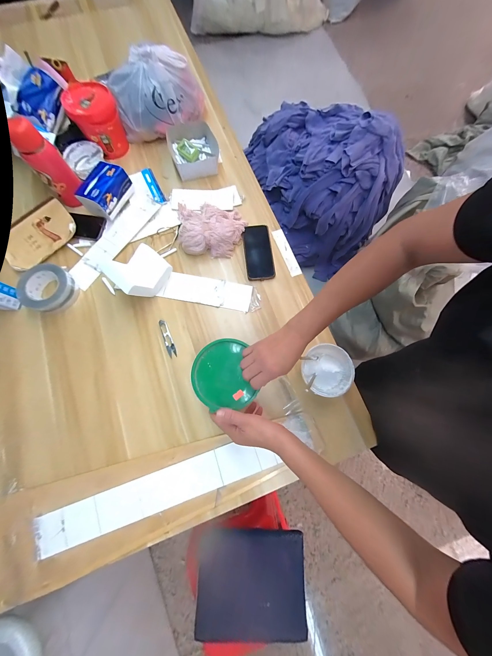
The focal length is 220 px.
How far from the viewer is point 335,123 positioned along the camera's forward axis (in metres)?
1.020

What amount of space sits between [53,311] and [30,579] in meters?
0.560

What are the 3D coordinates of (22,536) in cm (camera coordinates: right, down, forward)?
(-45.7, 42.8, 45.6)

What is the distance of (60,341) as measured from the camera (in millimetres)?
561

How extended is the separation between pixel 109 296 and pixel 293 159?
1.127m

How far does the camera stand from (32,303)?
1.799 ft

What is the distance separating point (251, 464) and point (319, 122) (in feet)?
4.885

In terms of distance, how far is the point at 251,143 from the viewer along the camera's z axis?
1.431m

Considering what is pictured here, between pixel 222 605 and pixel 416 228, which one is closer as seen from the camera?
pixel 416 228

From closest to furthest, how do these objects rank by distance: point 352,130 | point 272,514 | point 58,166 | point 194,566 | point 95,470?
point 95,470
point 58,166
point 194,566
point 272,514
point 352,130

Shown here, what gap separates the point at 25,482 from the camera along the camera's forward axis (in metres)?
0.485

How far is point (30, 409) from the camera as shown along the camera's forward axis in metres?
0.532

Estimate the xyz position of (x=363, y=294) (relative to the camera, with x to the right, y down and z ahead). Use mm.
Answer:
(194, -56, 366)

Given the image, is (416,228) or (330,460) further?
(330,460)

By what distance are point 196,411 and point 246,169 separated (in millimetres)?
752

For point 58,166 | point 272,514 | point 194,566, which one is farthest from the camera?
point 272,514

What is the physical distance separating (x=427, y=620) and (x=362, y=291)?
391 mm

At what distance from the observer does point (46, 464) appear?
497 mm

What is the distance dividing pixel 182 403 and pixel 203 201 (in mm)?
575

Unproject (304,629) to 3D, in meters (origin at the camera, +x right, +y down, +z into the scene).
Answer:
(0.163, 0.842, 0.622)

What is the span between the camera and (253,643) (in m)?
0.628

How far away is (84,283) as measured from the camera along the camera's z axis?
60.8 cm

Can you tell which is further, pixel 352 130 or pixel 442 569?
pixel 352 130
